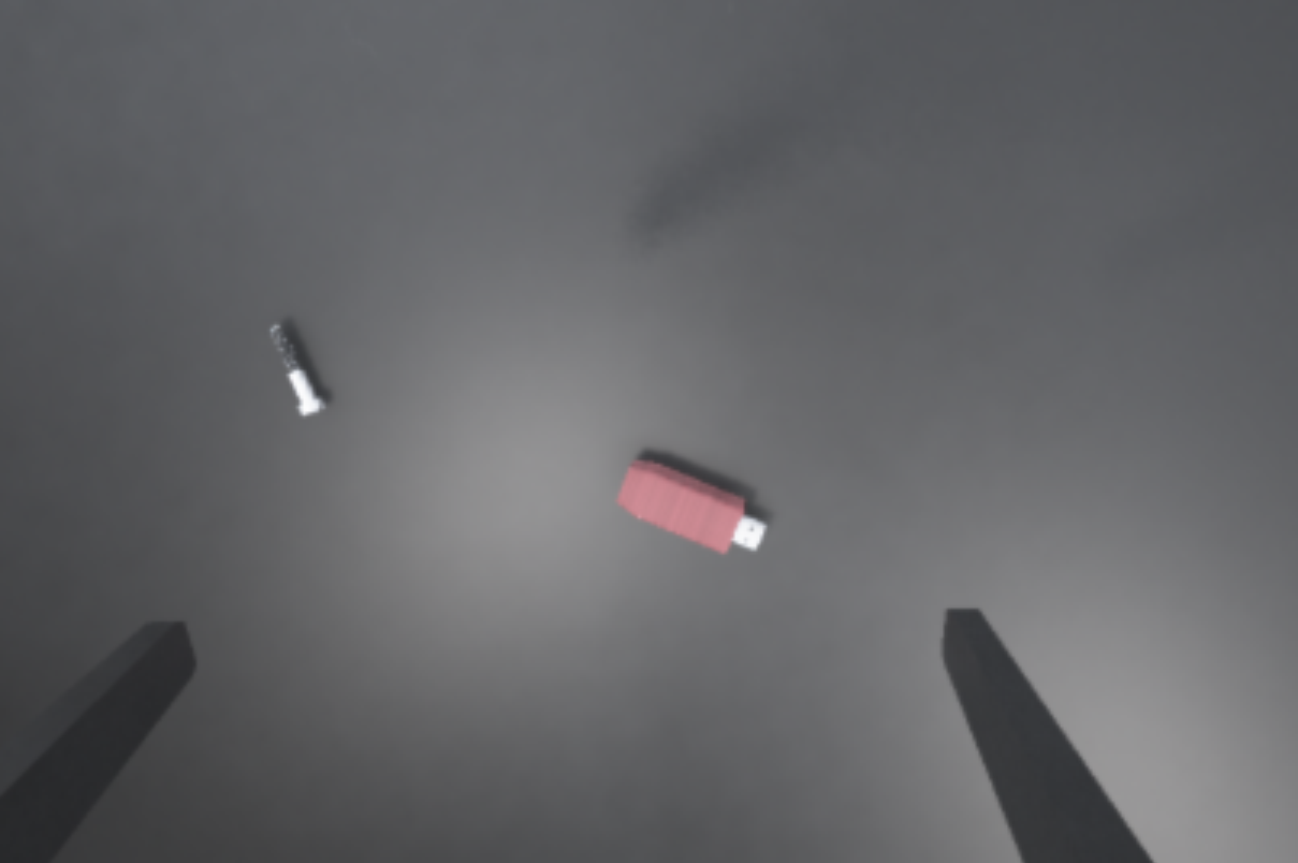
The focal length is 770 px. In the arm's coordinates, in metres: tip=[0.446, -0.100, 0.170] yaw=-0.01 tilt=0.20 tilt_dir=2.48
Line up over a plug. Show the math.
Plug: at (687, 507)
Where the gripper would land: (682, 426)
Error right in the image ≈ 0.002 m
Error up in the image ≈ -0.019 m
Image right, in the arm's axes = (cos(yaw), sin(yaw)) = (cos(-0.01), sin(-0.01)) = (1.000, -0.010)
Image up, in the arm's axes = (-sin(yaw), cos(yaw)) = (0.010, 1.000)
Move = error right × image right + error up × image up = 0.002 × (1.000, -0.010) + (-0.019) × (0.010, 1.000) = (0.002, -0.019) m
Target = tip + move = (0.446, -0.100) + (0.002, -0.019) = (0.448, -0.119) m
Distance to move = √(0.002² + (-0.019)²) = 0.019 m
Lined up to begin with (within 0.02 m)? 0.019 < 0.02, so yes
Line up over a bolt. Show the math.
Bolt: at (297, 375)
Where the gripper would land: (682, 426)
Error right in the image ≈ -0.106 m
Error up in the image ≈ 0.012 m
Image right, in the arm's axes = (cos(yaw), sin(yaw)) = (cos(-0.01), sin(-0.01)) = (1.000, -0.010)
Image up, in the arm's axes = (-sin(yaw), cos(yaw)) = (0.010, 1.000)
Move = error right × image right + error up × image up = -0.106 × (1.000, -0.010) + 0.012 × (0.010, 1.000) = (-0.106, 0.013) m
Target = tip + move = (0.446, -0.100) + (-0.106, 0.013) = (0.340, -0.087) m
Distance to move = √((-0.106)² + 0.013²) = 0.107 m
Lined up to begin with (within 0.02 m)? 0.107 ≥ 0.02, so no
